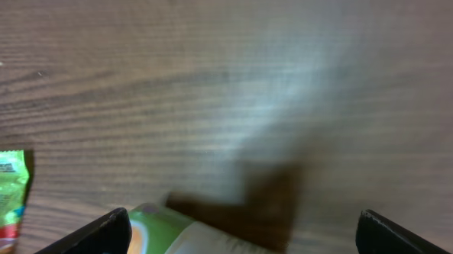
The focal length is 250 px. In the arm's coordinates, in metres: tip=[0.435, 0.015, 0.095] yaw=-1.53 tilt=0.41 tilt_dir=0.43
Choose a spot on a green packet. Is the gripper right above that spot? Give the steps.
Green packet: at (14, 174)
Where the gripper would land: (263, 169)
Error right in the picture ≈ -0.226 m
Error up in the picture ≈ -0.011 m
Picture right, in the arm's axes = (cos(yaw), sin(yaw)) = (cos(-1.53), sin(-1.53)) = (0.041, -0.999)
Picture up, in the arm's axes = (-sin(yaw), cos(yaw)) = (0.999, 0.041)
Move = error right · picture right + error up · picture up = -0.226 · (0.041, -0.999) + (-0.011) · (0.999, 0.041) = (-0.020, 0.225) m
Target = tip + move = (0.435, 0.015) + (-0.020, 0.225) = (0.415, 0.240) m
Distance to move = √((-0.020)² + 0.225²) = 0.226 m
Lined up (within 0.02 m)? 0.226 ≥ 0.02, so no
